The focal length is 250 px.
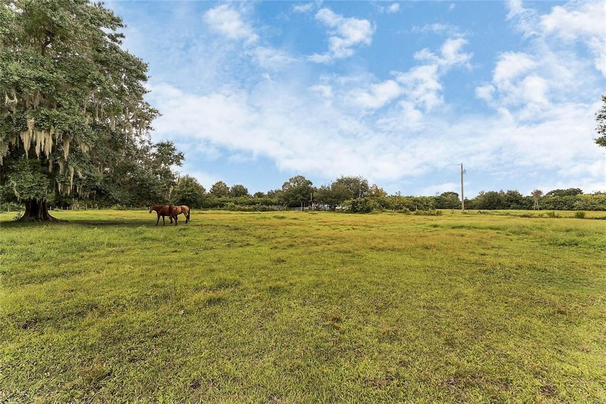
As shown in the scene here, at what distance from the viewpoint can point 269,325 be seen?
3523mm

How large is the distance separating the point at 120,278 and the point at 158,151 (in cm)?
1355

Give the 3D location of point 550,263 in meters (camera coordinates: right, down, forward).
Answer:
(6.59, 1.65, 6.54)

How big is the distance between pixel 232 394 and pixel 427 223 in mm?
16077

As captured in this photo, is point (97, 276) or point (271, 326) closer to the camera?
point (271, 326)

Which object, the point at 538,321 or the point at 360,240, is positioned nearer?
the point at 538,321

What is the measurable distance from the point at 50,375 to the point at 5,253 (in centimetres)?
657

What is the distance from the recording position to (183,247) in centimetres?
809

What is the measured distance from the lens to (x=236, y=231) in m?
11.6

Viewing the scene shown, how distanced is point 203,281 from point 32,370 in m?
2.61

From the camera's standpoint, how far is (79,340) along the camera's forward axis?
10.2 feet

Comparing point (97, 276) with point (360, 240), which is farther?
point (360, 240)

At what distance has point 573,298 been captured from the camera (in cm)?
455

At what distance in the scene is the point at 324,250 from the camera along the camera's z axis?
7.98 meters

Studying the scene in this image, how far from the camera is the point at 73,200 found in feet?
43.4

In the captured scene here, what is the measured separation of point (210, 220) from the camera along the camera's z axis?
60.2 ft

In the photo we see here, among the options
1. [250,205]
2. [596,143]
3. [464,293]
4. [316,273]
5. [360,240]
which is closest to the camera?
[464,293]

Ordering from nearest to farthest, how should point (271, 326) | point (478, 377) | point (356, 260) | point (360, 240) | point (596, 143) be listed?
point (478, 377) → point (271, 326) → point (356, 260) → point (360, 240) → point (596, 143)

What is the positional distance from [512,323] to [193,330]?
4.57 meters

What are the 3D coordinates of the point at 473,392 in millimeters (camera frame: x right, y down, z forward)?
(1665, 1861, 2406)

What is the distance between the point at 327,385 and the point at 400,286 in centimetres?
306

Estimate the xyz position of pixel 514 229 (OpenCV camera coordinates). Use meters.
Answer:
(9.82, 1.28, 11.41)

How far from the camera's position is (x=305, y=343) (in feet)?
10.2
